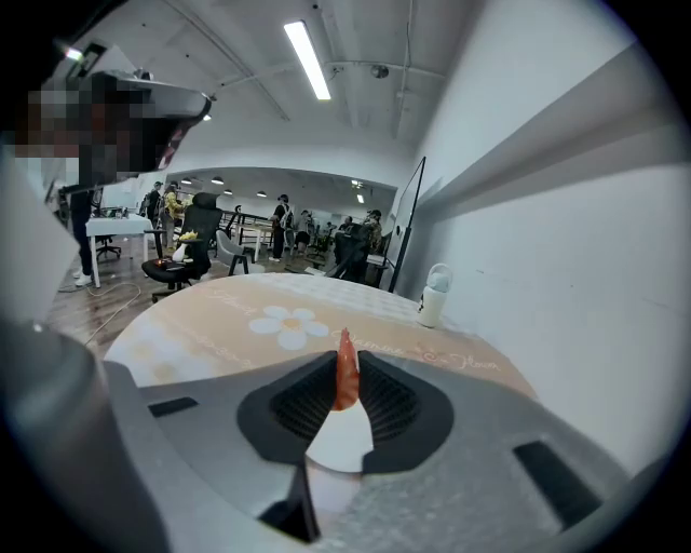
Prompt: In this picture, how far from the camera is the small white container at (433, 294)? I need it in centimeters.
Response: It's about 50 cm away.

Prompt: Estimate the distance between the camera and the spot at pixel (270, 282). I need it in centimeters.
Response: Close to 58 cm.

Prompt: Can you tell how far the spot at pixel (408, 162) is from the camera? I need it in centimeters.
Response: Maybe 258 cm.

